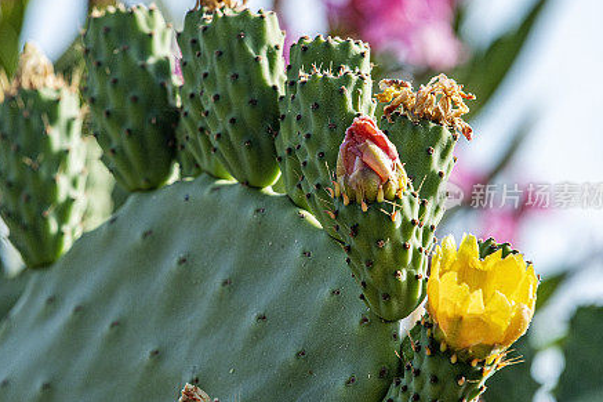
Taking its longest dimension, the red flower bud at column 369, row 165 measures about 25 mm.
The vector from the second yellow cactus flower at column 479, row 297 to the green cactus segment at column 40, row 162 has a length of 255 mm.
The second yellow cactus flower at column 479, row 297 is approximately 35 mm in width.
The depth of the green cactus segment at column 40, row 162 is 732 mm.
